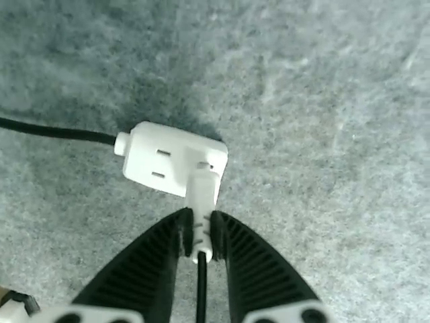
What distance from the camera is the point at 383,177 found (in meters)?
0.166

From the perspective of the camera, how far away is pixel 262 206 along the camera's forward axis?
6.88 inches

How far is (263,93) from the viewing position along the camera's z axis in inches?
5.93

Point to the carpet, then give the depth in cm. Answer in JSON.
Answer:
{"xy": [335, 101], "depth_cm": 15.1}

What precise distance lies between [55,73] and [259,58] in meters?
0.099

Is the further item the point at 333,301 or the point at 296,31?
the point at 333,301

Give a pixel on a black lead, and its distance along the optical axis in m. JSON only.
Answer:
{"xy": [54, 132], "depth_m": 0.160}

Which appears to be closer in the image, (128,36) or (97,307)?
(97,307)

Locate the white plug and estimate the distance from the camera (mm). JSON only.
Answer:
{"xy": [202, 199], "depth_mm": 132}

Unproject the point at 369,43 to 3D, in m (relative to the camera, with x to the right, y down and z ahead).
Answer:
(0.069, -0.055, 0.142)

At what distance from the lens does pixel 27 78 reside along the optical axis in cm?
14.9

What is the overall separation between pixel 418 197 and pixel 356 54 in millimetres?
89

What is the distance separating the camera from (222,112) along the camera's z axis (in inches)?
6.08

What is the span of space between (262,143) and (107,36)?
0.091 metres

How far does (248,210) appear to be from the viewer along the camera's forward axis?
17.6 cm

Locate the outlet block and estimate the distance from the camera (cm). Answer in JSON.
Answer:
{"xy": [171, 158], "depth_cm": 15.4}

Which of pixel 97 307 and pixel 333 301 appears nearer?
pixel 97 307

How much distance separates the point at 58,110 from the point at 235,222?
108 millimetres

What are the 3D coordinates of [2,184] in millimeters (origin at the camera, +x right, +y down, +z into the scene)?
(-125, 13, 172)

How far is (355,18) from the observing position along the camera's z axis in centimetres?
13.8

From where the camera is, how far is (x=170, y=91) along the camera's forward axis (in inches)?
5.93
